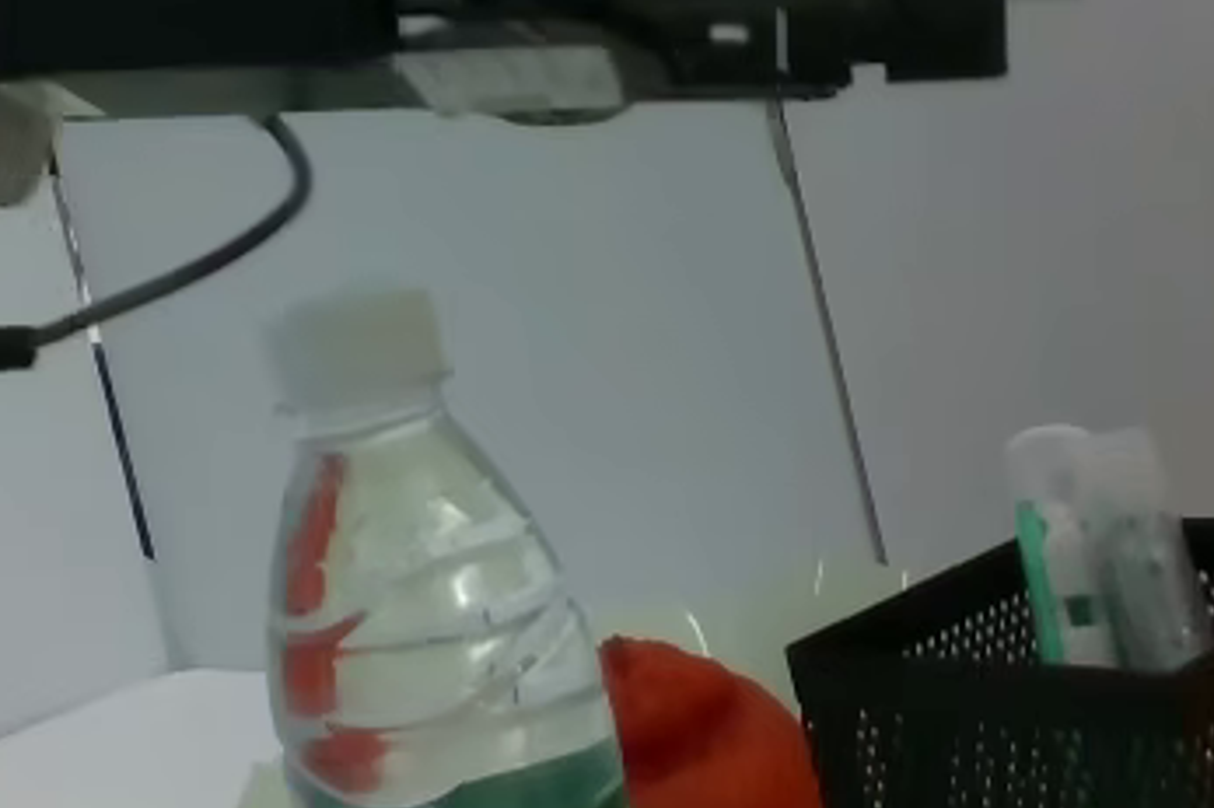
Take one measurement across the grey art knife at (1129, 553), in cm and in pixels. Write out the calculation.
Physical size ≈ 1.5 cm
Edge pixels: (1093, 564), (1183, 538)
Size in the image = √((1183 − 1093)² + (564 − 538)²) = 94 px
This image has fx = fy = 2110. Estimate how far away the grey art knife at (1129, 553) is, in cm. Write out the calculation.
Distance from the camera = focal length × physical size / size in the image = 2110 × 1.5 / 94 = 33.7 cm
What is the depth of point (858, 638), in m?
0.340
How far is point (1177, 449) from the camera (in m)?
0.564
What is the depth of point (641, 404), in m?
0.701
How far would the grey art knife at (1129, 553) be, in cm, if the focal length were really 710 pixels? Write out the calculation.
Distance from the camera = focal length × physical size / size in the image = 710 × 1.5 / 94 = 11.3 cm
